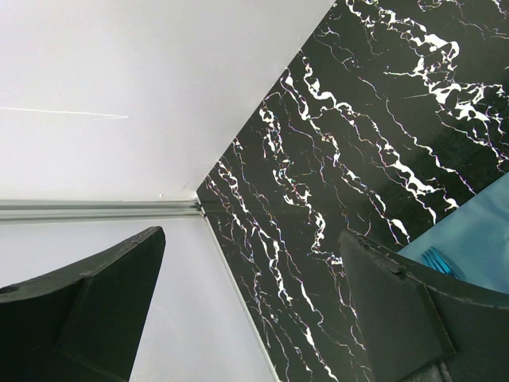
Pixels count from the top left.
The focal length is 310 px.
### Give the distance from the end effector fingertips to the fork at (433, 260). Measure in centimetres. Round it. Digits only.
33

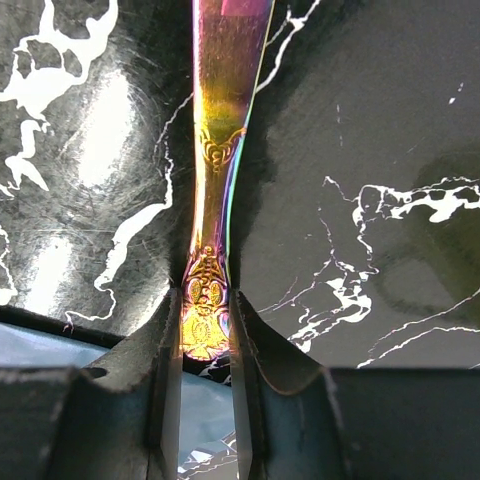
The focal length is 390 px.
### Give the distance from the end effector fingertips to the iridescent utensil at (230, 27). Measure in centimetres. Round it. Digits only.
9

